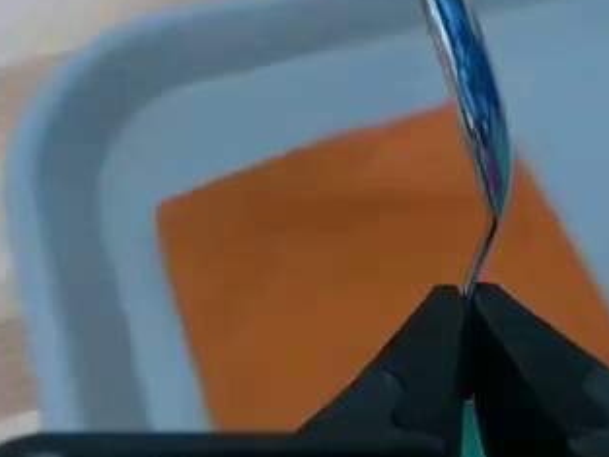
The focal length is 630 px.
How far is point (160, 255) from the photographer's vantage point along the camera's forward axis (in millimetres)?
217

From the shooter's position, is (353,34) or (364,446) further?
(353,34)

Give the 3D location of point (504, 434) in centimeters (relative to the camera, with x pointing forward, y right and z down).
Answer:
(8.0, 2.6, 2.7)

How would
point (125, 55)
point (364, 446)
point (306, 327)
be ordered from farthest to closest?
1. point (125, 55)
2. point (306, 327)
3. point (364, 446)

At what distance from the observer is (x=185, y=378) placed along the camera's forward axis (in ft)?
0.649

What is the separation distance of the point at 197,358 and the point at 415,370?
13.4cm

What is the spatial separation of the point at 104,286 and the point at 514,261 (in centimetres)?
13.3

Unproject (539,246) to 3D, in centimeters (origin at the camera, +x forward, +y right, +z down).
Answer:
(21.1, 8.2, 0.6)

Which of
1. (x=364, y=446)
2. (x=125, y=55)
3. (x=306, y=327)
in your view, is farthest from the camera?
(x=125, y=55)

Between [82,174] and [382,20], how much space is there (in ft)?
0.423

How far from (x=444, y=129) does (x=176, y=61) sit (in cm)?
10.3

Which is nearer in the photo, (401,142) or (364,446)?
(364,446)

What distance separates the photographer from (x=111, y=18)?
0.264 metres

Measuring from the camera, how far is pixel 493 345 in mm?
82

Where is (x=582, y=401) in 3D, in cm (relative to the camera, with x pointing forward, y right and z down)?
(6.2, 2.9, 1.8)

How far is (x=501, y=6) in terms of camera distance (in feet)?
0.877

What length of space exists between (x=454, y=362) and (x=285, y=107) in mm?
181

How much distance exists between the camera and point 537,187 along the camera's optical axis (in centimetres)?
22.4

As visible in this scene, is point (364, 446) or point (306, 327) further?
point (306, 327)

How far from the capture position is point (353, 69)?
25.0 centimetres

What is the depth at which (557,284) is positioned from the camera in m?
0.205

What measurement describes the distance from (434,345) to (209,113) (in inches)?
7.07

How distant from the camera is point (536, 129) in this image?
0.782ft
